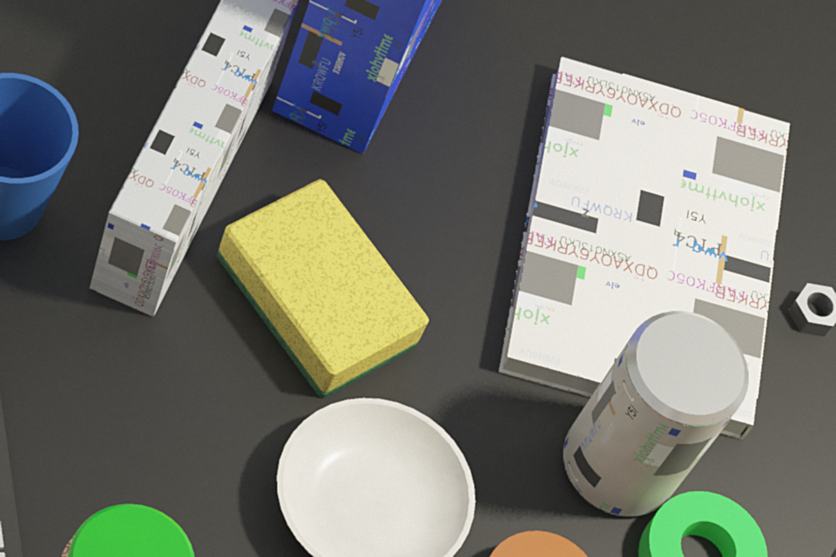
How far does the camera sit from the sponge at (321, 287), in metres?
About 1.35 metres.

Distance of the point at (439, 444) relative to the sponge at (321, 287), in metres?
About 0.11 metres.

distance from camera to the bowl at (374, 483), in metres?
About 1.33 metres.

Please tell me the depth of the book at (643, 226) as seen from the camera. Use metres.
About 1.43 metres.

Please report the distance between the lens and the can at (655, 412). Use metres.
About 1.26 metres.

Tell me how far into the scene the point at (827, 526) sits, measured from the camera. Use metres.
About 1.39 metres.

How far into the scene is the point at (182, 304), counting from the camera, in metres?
About 1.36 metres.

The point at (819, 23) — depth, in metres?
About 1.57 metres.

